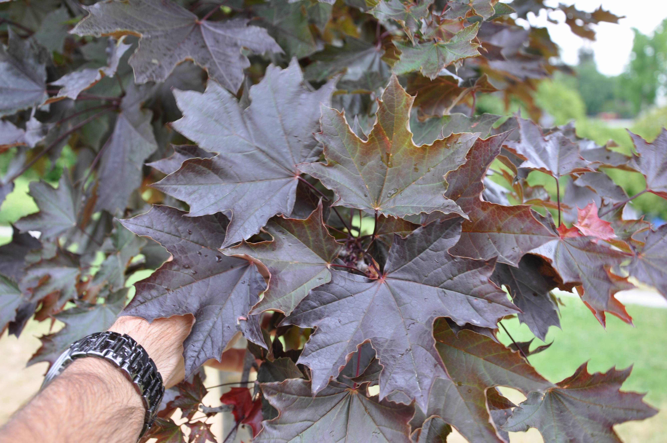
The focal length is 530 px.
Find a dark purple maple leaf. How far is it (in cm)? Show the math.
Position in the image: (399, 308)
Endpoints: (299, 358), (493, 264)
Size in pixels = sqrt((493 - 299)**2 + (358 - 264)**2) = 216 px
Actual size ~ 13.3 cm
Distance from the camera = focal length * actual size / size in pixels = 530 * 13.3 / 216 = 32.6 cm
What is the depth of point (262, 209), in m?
0.371
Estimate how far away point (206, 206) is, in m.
0.373
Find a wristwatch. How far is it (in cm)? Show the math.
Position in the image: (124, 362)
Endpoints: (73, 343), (164, 390)
Size in pixels = sqrt((164 - 73)**2 + (390 - 343)**2) = 102 px
Actual size ~ 7.1 cm
Distance from the camera = focal length * actual size / size in pixels = 530 * 7.1 / 102 = 36.9 cm
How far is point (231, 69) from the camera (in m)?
0.461
